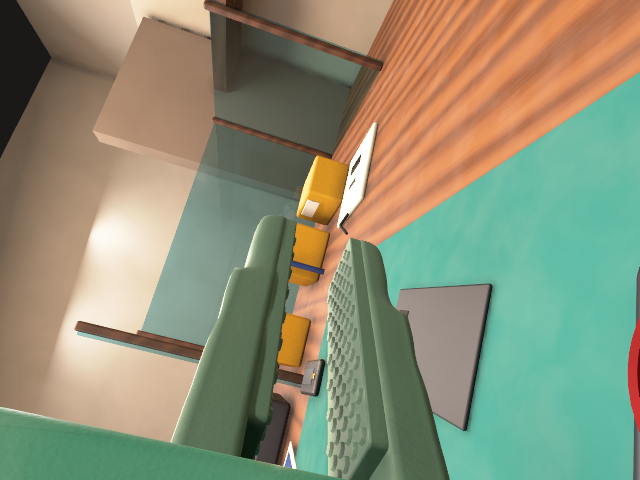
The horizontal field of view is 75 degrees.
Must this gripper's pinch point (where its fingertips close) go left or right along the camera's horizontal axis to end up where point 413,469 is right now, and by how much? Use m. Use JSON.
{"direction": "right", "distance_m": 0.016}

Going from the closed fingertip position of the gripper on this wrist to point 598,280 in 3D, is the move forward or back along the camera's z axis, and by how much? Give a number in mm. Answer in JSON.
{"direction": "forward", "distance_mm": 56}

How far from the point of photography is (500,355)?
0.26 m

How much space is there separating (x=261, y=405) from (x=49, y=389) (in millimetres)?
2552

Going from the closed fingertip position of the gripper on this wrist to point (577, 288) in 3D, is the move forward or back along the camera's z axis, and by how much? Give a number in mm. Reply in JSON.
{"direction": "forward", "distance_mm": 67}

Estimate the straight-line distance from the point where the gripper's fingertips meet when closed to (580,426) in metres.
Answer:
0.15

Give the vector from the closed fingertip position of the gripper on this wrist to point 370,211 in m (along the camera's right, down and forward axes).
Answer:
(0.088, -0.046, 0.564)

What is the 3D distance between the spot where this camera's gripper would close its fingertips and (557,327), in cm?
15.3

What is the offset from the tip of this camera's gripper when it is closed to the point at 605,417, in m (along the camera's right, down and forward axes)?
(0.123, 0.078, 0.032)

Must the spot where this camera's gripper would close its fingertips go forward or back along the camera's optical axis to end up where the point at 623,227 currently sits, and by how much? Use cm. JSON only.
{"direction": "forward", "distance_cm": 5.0}

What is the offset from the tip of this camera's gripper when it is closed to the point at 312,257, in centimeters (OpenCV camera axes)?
(-1.6, 4.5, 87.3)

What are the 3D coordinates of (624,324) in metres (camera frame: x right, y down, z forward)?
(0.132, 0.037, 0.182)

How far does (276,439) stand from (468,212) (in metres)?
0.69

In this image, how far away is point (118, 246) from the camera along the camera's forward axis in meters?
2.34

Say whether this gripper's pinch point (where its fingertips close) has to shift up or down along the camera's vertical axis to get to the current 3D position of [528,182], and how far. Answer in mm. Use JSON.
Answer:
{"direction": "up", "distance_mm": 36}

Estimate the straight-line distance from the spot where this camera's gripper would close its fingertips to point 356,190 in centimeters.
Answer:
68.2

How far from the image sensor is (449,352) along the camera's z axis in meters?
0.31

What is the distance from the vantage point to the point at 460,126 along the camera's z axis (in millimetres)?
436

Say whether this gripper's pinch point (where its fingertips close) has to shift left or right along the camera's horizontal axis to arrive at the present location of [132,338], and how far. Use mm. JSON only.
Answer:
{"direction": "left", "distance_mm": 329}

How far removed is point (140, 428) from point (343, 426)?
8.039 feet
